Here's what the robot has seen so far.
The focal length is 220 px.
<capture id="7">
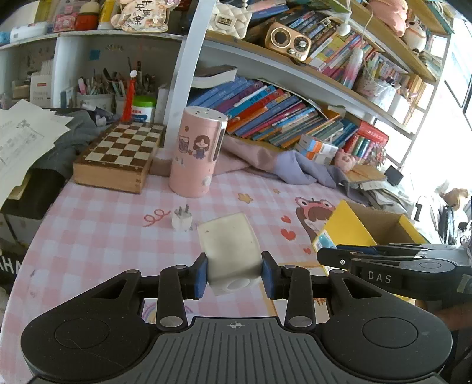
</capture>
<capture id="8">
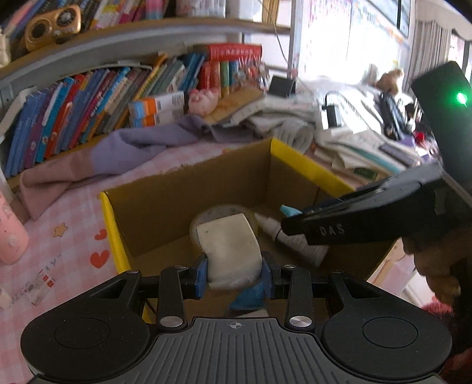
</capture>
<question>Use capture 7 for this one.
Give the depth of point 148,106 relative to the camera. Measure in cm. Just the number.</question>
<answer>55.8</answer>
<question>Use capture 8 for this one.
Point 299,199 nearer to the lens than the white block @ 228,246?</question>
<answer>no</answer>
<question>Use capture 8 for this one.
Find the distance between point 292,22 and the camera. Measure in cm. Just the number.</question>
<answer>53.9</answer>
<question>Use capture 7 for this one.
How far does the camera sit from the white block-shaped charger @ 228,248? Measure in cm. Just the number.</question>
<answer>13.5</answer>
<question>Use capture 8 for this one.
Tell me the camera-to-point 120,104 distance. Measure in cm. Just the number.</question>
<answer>49.6</answer>
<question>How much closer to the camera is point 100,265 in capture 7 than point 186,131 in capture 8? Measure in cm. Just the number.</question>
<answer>28.9</answer>
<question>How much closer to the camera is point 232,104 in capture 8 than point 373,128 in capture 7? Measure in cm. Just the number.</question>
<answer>20.8</answer>
